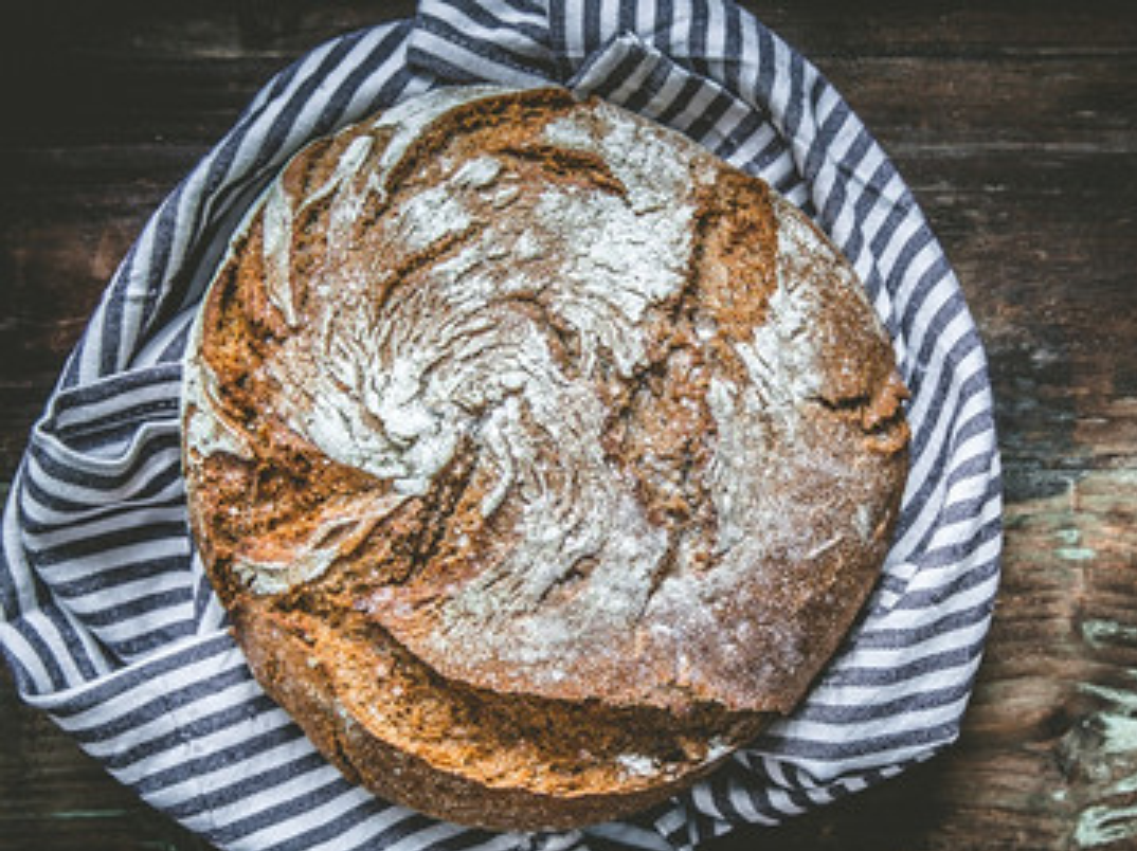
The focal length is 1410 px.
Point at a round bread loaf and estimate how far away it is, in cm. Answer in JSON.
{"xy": [538, 452], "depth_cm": 45.0}
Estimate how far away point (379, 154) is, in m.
0.465
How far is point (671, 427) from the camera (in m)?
0.456
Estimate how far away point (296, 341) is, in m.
0.454
